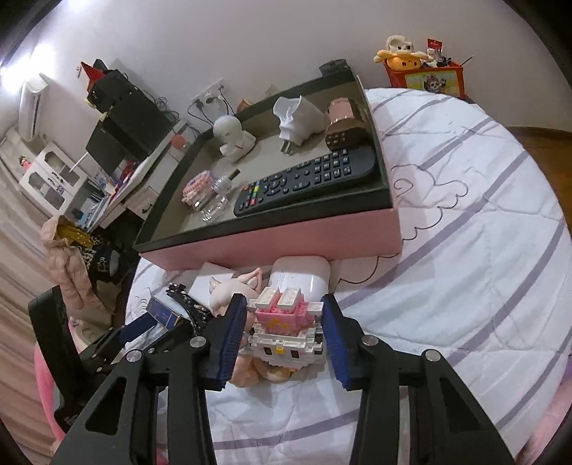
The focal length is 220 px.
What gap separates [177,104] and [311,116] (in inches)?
49.29

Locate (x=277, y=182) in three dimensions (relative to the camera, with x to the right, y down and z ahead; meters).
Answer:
(-0.004, -0.061, 0.207)

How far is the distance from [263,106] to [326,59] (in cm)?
84.7

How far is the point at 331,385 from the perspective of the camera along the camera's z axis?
0.360 feet

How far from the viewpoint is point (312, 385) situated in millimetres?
115

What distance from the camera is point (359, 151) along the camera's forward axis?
0.562 feet

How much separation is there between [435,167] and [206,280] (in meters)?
0.23

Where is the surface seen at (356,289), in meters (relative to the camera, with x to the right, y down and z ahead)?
(0.049, 0.029, 0.136)

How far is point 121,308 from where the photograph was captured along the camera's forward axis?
5.335ft

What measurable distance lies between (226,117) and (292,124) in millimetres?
118

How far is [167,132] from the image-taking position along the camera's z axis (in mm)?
1029

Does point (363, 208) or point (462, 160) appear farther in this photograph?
point (462, 160)

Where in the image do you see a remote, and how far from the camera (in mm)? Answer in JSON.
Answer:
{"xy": [307, 179], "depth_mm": 187}

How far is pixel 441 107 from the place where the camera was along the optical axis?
16.9cm

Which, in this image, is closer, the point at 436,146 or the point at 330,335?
the point at 330,335

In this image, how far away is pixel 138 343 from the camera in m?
0.22

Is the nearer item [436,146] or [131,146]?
[436,146]

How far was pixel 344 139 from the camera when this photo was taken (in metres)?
0.18
